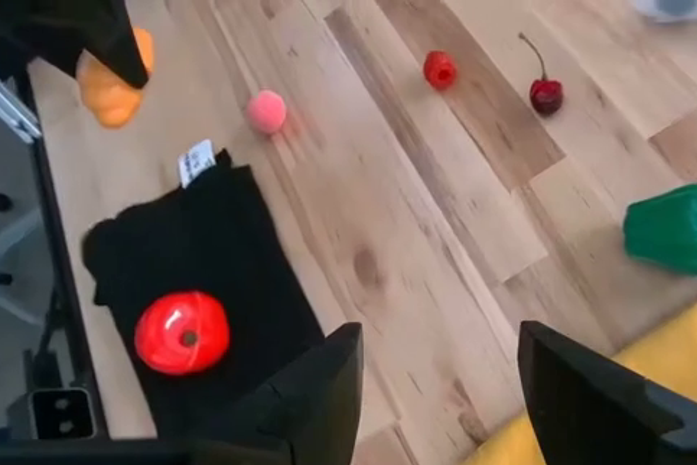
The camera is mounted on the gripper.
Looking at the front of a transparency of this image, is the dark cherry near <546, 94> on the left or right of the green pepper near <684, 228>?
left
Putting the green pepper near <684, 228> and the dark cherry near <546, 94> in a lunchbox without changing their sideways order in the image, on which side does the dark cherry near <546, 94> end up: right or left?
left
